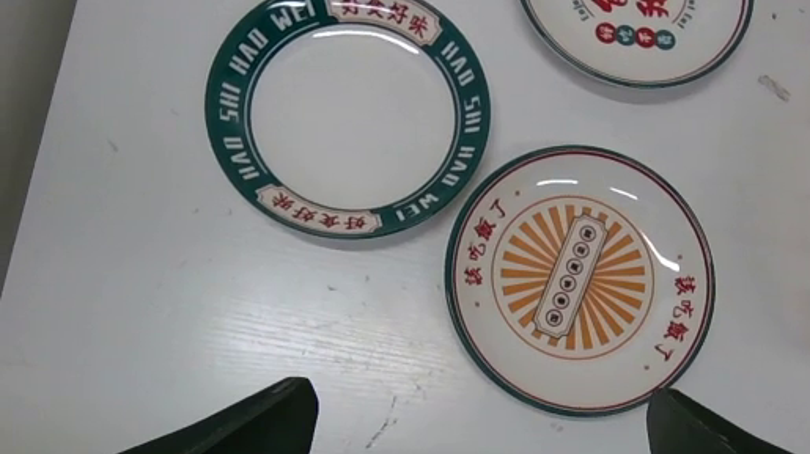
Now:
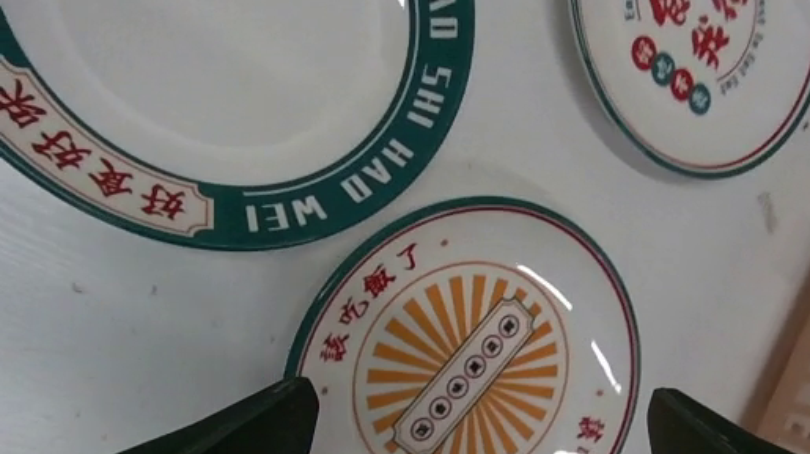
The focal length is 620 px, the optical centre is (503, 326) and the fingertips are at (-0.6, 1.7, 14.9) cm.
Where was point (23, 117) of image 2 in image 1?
[285, 205]
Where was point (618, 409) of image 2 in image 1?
[699, 263]
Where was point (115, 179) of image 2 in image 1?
[330, 220]
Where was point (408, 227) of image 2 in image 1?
[486, 189]
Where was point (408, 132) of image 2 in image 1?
[468, 139]
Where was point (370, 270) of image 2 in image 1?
[476, 223]
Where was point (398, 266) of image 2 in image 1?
[494, 216]
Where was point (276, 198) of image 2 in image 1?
[410, 202]
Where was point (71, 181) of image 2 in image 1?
[312, 225]
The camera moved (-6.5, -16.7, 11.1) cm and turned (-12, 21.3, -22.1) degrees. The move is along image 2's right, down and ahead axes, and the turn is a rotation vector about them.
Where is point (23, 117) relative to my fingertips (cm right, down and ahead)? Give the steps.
Same point in image 1: (285, 205)
Lens distortion: small
Without the rotation = (285, 205) rotated by (12, -21.3, 22.1) degrees = (59, -137)
Disparity in y = -137 - 117 = -254 px
Pixels from centre = -137 - 326 = -463 px
Depth = (focal length * move down - pixels from centre * move ahead) / disparity = (620 * (-16.7) - (-463) * 11.1) / (-254) = (-10354 - (-5139.3)) / (-254) = -5214.7 / (-254) = 20.5 cm
Right of the camera ~ -16.1 cm
Down from the camera ~ -7.0 cm
From the fingertips = (right, down, depth) - fingertips = (-16.1, -7.0, 20.5) - (-0.6, 1.7, 14.9) = (-15.5, -8.7, 5.6) cm
Between the fingers? no
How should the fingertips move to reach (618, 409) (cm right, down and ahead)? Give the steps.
Same point in image 1: (699, 263)
Lens distortion: small
Without the rotation = (699, 263) rotated by (12, -21.3, 22.1) degrees = (503, 170)
Disparity in y = 170 - 409 = -239 px
Pixels from centre = 170 - 326 = -156 px
Depth = (focal length * move down - pixels from centre * move ahead) / disparity = (620 * (-16.7) - (-156) * 11.1) / (-239) = (-10354 - (-1731.6)) / (-239) = -8622.4 / (-239) = 36.1 cm
Right of the camera = (x - centre x) * depth / focal length = (618 - 503) * 36.1 / 620 = 6.7 cm
Down from the camera = (y - centre y) * depth / focal length = (409 - 326) * 36.1 / 620 = 4.8 cm
From the fingertips = (right, down, depth) - fingertips = (6.7, 4.8, 36.1) - (-0.6, 1.7, 14.9) = (7.3, 3.1, 21.2) cm
Between the fingers? no
